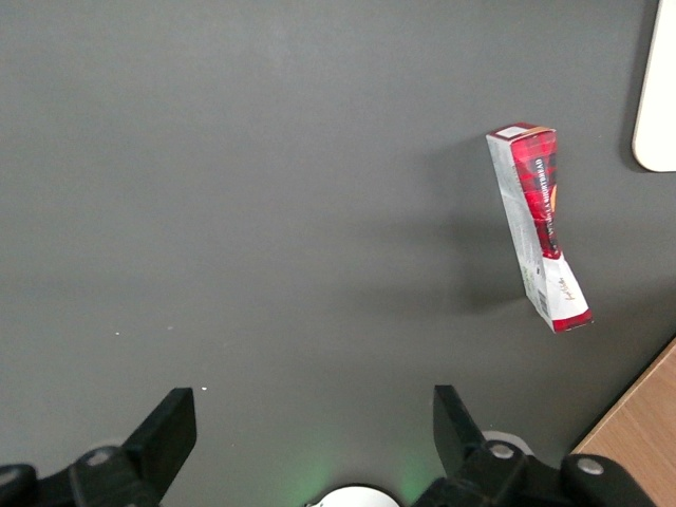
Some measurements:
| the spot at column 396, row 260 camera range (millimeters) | 522 |
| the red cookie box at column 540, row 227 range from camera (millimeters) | 390 |
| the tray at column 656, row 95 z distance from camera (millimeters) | 434 |
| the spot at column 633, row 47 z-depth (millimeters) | 426 |
